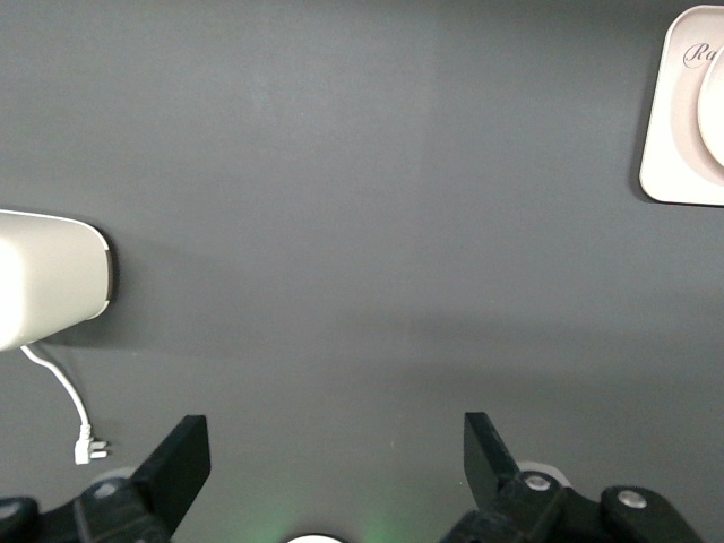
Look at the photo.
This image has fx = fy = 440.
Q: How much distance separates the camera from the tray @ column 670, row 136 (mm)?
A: 535 mm
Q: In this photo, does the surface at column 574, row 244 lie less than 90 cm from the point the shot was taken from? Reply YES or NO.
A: YES
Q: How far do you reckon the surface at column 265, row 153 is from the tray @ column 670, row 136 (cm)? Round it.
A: 50 cm
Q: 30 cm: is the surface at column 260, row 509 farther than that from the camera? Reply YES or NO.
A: YES
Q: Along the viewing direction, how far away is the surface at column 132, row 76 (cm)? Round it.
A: 55 cm
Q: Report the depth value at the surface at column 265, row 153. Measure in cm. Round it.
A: 56 cm
